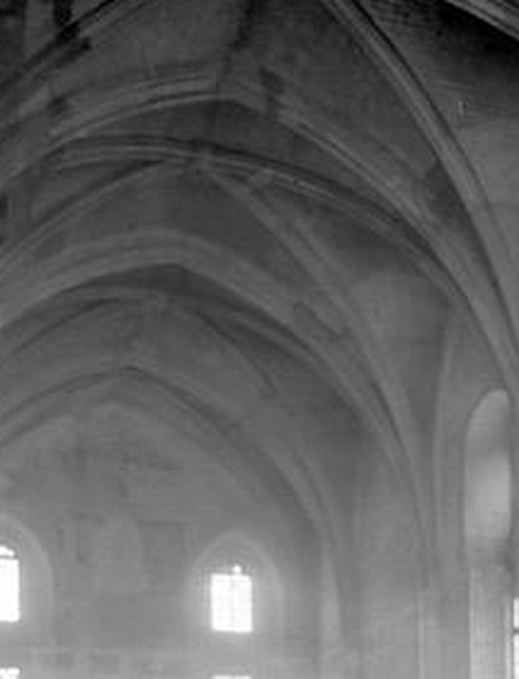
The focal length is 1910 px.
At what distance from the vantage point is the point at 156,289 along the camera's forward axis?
40638 millimetres

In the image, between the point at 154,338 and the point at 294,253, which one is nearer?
the point at 294,253

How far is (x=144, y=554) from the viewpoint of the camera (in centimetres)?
4738

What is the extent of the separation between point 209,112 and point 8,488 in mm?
16993

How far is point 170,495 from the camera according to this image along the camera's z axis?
47411 millimetres

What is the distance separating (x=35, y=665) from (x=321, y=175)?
18519 mm

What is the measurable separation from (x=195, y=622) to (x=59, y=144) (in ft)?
66.1

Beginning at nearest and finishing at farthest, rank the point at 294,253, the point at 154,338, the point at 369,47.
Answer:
the point at 369,47 → the point at 294,253 → the point at 154,338

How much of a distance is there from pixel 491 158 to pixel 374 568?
16112 mm

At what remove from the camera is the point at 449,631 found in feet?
118

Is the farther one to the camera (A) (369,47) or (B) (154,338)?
(B) (154,338)

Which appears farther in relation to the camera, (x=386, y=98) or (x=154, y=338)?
(x=154, y=338)

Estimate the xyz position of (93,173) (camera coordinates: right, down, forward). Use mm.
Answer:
(-2919, -2921, 33993)

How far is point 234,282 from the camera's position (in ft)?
123

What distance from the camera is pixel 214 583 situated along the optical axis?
4791 cm

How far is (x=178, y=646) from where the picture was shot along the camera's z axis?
4730 cm

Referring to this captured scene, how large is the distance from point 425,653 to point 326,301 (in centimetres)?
743

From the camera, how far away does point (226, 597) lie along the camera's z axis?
4797 cm

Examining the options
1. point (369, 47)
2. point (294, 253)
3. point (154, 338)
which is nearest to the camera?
point (369, 47)

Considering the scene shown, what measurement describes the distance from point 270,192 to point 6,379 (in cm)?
1125

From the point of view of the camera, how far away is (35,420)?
1821 inches

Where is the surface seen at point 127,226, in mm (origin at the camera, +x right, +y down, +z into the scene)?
(-2480, -2116, 36221)

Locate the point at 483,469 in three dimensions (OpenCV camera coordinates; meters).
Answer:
(4.23, 2.45, 35.81)
